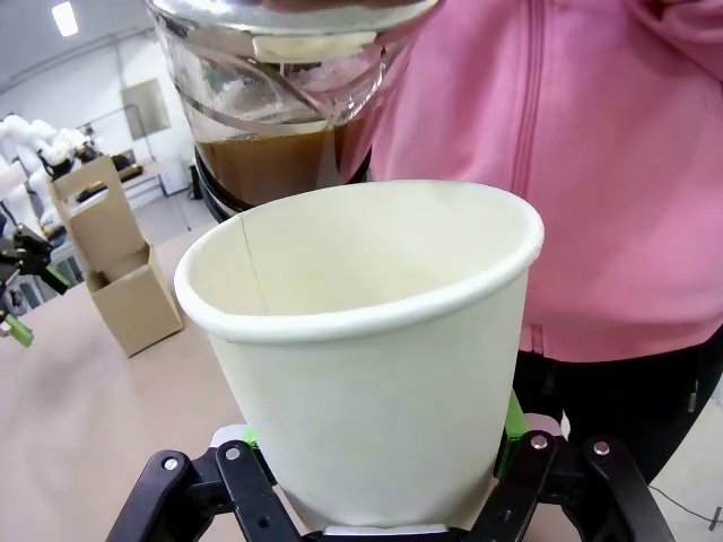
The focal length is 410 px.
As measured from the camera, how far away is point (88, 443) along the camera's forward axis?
1.034 feet

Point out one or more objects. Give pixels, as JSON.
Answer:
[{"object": "drink", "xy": [266, 171]}]

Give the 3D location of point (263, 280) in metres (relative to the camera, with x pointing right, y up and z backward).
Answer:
(-0.031, 0.000, -0.127)

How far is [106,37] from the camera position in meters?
4.209

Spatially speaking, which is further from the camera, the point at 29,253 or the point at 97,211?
the point at 97,211

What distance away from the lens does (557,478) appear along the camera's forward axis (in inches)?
3.34

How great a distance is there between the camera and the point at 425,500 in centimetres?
8.5

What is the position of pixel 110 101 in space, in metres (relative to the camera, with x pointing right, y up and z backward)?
(-3.527, 2.502, -4.609)

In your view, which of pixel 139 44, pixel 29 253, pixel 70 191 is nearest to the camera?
pixel 29 253

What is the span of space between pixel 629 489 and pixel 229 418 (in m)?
0.313

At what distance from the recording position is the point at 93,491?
26.2cm

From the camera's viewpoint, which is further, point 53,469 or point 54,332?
point 54,332

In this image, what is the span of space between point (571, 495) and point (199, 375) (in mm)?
368

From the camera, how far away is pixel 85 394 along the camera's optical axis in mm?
384

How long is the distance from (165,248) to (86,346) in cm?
29.6

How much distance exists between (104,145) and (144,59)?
135.0cm

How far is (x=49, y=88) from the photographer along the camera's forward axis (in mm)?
3995

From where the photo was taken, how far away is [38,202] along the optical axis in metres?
2.101
